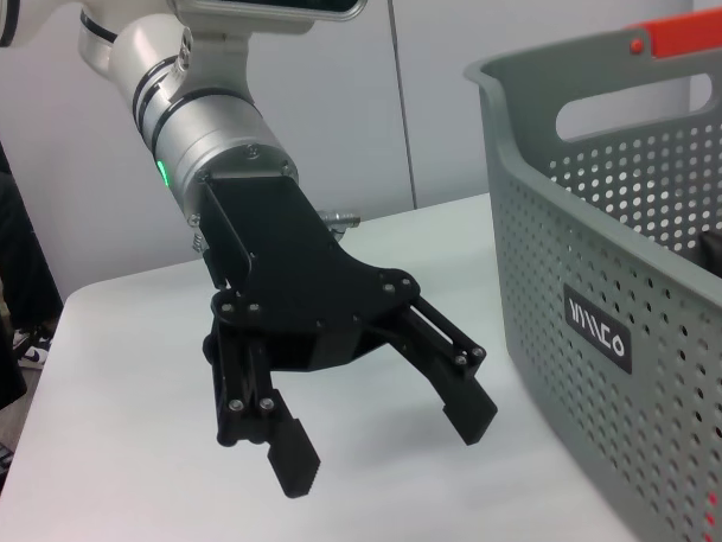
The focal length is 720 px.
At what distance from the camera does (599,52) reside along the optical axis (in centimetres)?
44.1

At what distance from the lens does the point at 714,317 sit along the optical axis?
0.747 ft

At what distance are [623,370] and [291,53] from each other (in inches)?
20.45

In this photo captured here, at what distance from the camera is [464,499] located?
0.38 meters

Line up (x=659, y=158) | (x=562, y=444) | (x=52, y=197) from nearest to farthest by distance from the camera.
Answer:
(x=562, y=444), (x=659, y=158), (x=52, y=197)

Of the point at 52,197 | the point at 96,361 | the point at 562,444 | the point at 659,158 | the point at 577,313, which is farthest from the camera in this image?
the point at 52,197

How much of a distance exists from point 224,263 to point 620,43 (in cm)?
28.6

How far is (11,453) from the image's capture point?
0.81 meters

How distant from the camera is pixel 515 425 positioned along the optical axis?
1.383 ft

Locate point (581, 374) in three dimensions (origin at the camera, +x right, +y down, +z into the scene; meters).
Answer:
(0.105, 0.049, 0.342)

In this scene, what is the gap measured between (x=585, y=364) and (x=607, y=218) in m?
0.08

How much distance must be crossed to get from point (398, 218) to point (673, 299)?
0.50 metres

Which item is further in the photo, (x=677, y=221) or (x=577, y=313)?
(x=677, y=221)

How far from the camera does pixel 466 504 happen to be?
37.3cm

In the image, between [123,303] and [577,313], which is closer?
[577,313]

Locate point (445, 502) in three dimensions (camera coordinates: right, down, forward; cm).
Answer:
(4.4, 12.1, 37.7)

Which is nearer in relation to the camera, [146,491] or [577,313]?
[577,313]

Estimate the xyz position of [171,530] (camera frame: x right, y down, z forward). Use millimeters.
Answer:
(-103, 141, 393)

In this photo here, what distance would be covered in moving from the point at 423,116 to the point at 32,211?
1.358ft

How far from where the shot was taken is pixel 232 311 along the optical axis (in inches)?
10.90

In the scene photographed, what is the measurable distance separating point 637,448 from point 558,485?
8.1 cm

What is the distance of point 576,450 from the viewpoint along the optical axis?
1.225 feet

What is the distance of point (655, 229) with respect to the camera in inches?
19.68
